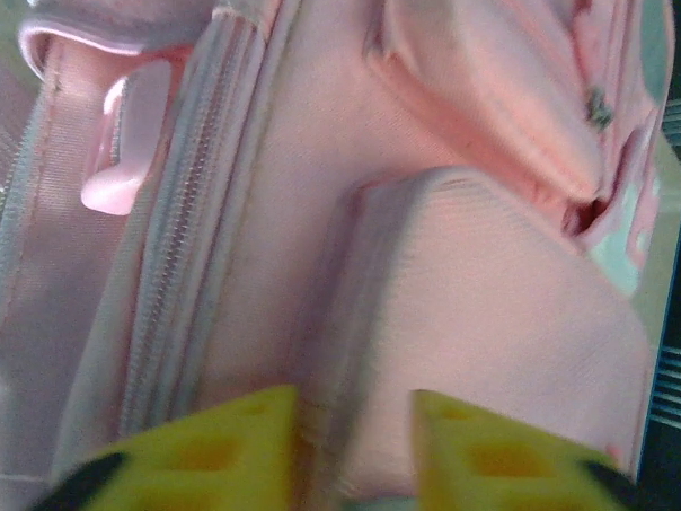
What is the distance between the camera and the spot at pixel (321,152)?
11.1cm

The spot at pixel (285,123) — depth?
10.3cm

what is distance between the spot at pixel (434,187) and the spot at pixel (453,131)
3.1cm

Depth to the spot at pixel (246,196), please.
9.7cm

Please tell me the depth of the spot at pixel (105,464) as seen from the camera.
6.2cm

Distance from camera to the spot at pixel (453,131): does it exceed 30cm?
nope

